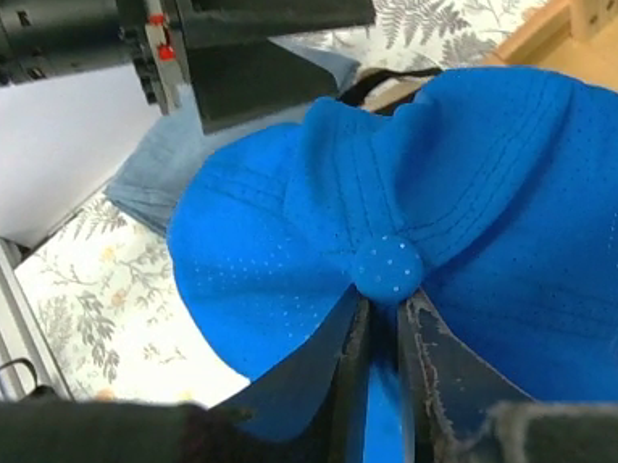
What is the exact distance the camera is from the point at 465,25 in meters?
0.634

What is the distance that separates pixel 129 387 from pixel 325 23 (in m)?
0.475

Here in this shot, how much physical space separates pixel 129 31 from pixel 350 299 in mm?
177

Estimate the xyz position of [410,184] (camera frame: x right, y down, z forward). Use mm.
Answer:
(25, -11, 153)

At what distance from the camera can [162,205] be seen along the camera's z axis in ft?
2.175

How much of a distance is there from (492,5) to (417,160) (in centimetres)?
54.5

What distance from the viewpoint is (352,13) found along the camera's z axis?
10.28 inches

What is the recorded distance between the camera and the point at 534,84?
171mm

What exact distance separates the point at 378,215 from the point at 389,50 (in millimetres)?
549

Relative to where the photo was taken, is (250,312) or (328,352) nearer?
(328,352)

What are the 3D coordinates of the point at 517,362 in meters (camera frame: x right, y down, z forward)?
(0.051, 0.032, 0.150)

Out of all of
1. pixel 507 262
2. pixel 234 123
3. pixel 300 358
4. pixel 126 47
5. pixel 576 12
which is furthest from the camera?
pixel 576 12

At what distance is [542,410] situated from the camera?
33mm

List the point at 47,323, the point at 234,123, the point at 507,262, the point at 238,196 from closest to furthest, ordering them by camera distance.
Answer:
the point at 507,262 < the point at 238,196 < the point at 234,123 < the point at 47,323

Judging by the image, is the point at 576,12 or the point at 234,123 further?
the point at 576,12

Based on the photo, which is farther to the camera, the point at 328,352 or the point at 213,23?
the point at 213,23

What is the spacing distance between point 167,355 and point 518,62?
17.01 inches

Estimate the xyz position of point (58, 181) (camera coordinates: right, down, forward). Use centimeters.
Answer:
(-28.9, -5.9, 77.3)

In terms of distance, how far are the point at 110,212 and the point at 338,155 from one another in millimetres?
608

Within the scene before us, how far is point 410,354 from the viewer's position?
0.098m

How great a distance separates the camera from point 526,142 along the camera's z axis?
0.526ft

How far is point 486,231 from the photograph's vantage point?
151mm

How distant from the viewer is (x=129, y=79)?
0.727 m
